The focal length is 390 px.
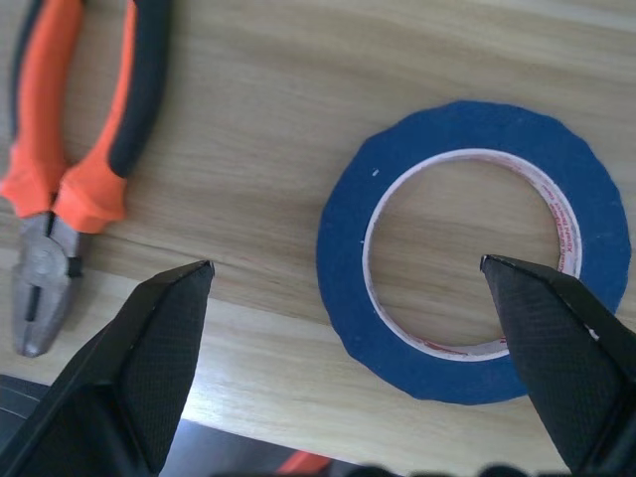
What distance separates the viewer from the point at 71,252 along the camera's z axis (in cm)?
14.5

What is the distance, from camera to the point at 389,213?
15.7cm

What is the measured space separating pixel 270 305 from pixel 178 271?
75mm

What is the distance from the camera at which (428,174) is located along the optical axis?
0.515 feet

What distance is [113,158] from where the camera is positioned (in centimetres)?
14.2

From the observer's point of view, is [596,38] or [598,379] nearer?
[598,379]

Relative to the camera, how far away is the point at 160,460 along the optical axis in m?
0.069

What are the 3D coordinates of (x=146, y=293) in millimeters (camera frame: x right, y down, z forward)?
(-32, 11, 76)

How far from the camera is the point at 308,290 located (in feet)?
0.522

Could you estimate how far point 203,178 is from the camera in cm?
15.6

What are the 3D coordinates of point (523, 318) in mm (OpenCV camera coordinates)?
(47, 18, 85)

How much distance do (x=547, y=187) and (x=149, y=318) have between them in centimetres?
14.7

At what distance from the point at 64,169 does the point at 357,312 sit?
125 millimetres

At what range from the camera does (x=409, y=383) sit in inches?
5.88

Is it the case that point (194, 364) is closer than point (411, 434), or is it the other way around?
point (194, 364)

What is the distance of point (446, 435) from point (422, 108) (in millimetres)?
135

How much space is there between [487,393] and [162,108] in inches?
6.65

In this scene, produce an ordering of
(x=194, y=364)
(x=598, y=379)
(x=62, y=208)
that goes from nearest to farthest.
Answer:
(x=598, y=379) → (x=194, y=364) → (x=62, y=208)

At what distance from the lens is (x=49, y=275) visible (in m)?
0.146

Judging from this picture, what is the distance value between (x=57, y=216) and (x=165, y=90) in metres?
0.063

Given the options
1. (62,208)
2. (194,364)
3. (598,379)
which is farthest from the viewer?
(62,208)

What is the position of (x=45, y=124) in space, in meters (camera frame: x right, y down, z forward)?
(-0.100, -0.042, 0.145)

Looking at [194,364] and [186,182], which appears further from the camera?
[186,182]
